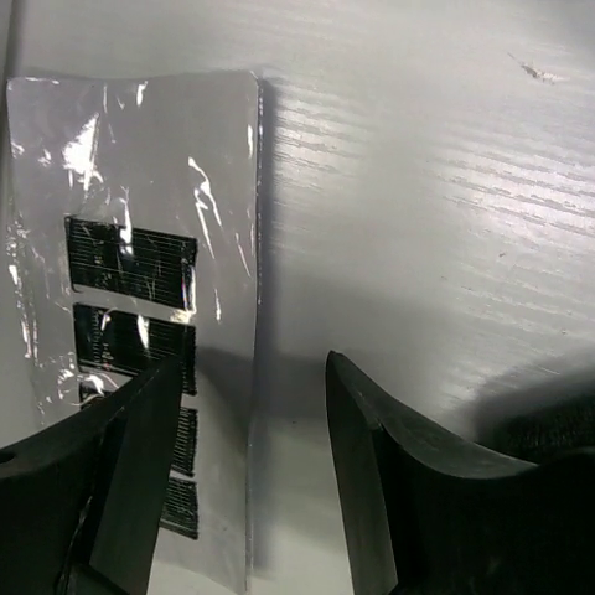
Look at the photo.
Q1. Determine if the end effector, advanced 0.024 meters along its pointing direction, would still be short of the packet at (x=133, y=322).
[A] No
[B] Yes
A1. A

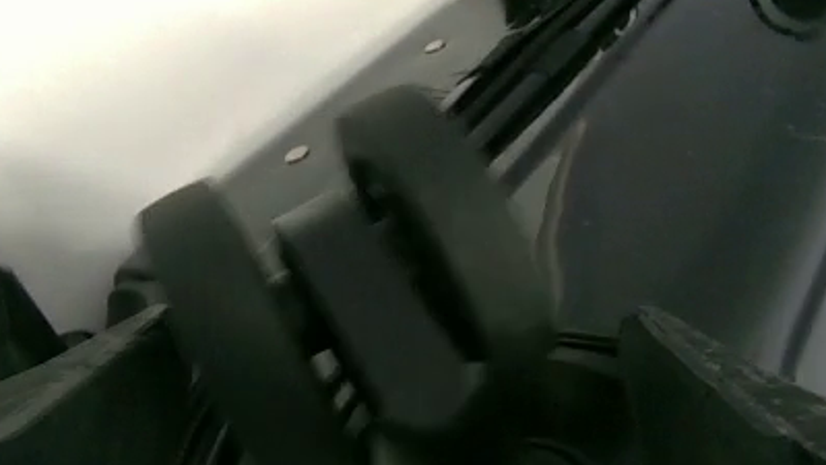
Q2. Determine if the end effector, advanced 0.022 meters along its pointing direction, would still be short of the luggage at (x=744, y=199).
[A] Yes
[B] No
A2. A

